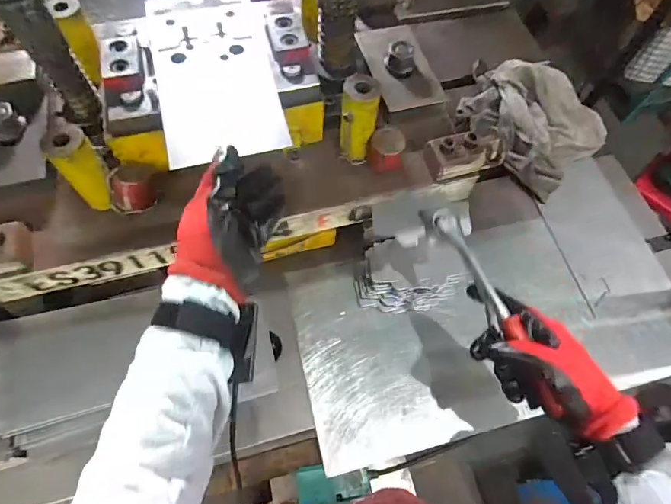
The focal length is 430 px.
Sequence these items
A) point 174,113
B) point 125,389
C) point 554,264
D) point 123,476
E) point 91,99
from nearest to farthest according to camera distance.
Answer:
point 123,476 → point 125,389 → point 174,113 → point 91,99 → point 554,264

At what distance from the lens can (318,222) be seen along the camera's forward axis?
1.684 feet

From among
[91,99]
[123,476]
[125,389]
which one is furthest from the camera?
[91,99]

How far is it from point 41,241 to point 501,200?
65.2cm

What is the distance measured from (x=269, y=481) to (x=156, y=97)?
1092mm

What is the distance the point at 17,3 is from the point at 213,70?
0.176 m

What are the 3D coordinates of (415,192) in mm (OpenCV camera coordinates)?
(98, -73, 521)

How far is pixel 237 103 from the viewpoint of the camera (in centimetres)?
45.4

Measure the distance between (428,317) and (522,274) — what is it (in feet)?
0.536

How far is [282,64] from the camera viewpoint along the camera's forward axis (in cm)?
47.3

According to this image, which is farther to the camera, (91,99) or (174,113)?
(91,99)

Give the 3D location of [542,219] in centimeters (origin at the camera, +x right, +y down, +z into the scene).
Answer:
(32.1, -5.1, 65.7)

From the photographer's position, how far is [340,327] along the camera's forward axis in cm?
56.9

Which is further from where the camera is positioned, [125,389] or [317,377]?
[317,377]

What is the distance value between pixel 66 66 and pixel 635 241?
0.781 metres

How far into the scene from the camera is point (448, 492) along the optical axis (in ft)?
4.037

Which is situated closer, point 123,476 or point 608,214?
point 123,476

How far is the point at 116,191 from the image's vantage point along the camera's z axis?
1.518 feet

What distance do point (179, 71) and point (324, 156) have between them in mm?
186

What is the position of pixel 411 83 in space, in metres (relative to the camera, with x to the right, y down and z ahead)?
(0.100, -0.222, 0.560)

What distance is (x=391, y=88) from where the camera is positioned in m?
0.552

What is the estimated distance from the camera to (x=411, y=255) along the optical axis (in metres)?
0.545

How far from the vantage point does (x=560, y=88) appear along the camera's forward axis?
2.338 ft
